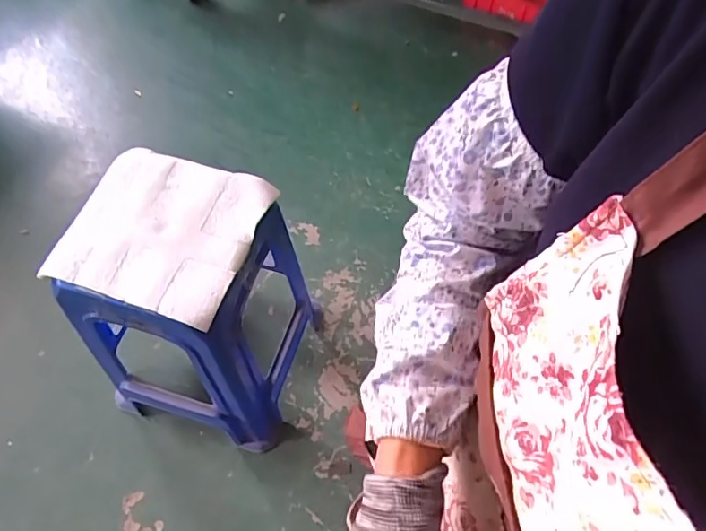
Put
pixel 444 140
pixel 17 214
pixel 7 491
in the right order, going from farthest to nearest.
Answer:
1. pixel 17 214
2. pixel 7 491
3. pixel 444 140

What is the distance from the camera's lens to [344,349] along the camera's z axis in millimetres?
1366

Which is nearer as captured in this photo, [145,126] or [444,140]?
[444,140]

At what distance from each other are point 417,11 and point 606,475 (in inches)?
91.20

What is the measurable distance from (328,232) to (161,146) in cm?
67.7

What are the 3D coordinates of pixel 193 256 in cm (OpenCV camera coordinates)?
(-25.7, -1.5, 83.2)

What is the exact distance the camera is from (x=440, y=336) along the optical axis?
1.075ft

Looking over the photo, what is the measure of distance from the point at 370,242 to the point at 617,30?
4.471ft

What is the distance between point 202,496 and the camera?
117.9 centimetres

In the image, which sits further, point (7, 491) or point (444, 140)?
point (7, 491)

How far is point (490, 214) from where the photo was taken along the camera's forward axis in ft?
1.082

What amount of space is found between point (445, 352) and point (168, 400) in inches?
35.55

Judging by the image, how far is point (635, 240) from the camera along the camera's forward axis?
0.190 metres

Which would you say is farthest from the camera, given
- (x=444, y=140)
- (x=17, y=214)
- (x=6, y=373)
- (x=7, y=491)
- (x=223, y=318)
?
(x=17, y=214)

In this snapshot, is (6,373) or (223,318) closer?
(223,318)

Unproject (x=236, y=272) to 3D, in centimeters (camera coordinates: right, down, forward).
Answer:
(-18.6, 1.1, 82.6)

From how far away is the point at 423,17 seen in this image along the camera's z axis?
2.170 metres

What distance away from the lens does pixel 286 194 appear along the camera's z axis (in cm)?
156.5

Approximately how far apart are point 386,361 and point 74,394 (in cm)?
121.2

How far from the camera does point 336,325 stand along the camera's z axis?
4.630 ft

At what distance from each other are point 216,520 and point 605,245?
118.7cm

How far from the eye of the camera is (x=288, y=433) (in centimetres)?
124.0

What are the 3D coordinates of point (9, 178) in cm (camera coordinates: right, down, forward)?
(-109.5, -27.6, 165.1)
